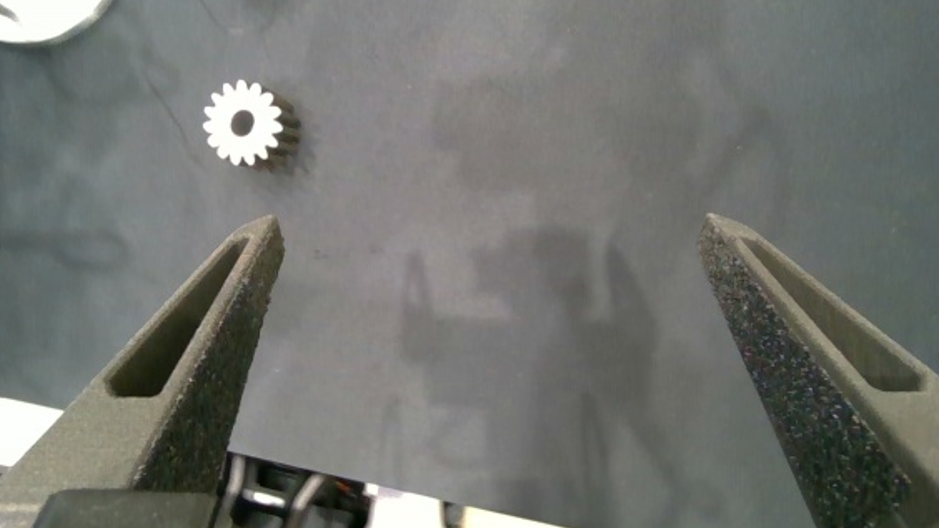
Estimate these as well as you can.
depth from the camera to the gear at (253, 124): 28 centimeters
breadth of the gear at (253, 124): 4 centimeters
